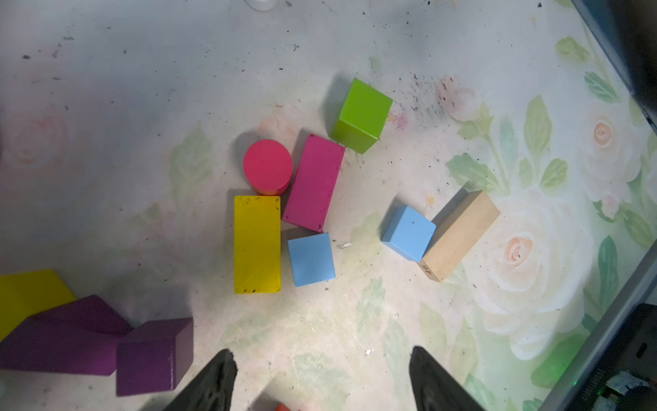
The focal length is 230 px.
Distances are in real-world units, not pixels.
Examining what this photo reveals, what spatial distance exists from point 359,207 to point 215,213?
0.10 m

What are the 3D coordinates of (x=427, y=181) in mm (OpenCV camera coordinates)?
(87, -29, 188)

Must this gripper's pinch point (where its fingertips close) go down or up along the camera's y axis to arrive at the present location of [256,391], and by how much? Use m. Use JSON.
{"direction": "down", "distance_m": 0.059}

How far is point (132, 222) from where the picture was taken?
0.15 metres

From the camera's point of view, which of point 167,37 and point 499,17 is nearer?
point 167,37

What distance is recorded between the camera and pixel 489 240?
0.20 m

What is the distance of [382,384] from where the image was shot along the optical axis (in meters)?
0.17

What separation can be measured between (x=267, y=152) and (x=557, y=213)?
0.861 ft

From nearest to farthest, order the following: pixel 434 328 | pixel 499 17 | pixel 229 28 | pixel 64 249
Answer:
pixel 64 249, pixel 229 28, pixel 434 328, pixel 499 17

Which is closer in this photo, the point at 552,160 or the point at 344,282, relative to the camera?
the point at 344,282

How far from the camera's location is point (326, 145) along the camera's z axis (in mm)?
157

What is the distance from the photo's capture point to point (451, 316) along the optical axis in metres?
0.19

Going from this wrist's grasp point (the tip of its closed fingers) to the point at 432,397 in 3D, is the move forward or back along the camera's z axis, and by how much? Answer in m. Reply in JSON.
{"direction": "back", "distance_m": 0.023}

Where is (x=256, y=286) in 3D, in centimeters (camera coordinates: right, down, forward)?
(-4.0, 3.9, 14.4)

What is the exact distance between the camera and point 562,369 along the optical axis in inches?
8.14

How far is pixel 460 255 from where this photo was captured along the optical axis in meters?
0.18

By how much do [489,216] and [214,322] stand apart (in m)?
0.22

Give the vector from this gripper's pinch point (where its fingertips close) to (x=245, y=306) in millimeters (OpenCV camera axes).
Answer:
(-52, 5, 62)

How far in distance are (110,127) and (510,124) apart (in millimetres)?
310

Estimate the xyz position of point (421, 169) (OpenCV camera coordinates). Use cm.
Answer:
(8.1, -3.8, 18.7)

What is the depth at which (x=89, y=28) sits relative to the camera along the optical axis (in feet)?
0.48

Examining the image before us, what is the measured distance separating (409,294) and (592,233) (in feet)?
0.65

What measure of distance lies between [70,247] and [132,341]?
0.07 meters

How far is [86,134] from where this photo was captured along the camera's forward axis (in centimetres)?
14.4

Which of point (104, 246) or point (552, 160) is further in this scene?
point (552, 160)

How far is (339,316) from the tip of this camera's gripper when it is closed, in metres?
0.08

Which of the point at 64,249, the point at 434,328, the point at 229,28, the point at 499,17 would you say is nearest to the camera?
the point at 64,249
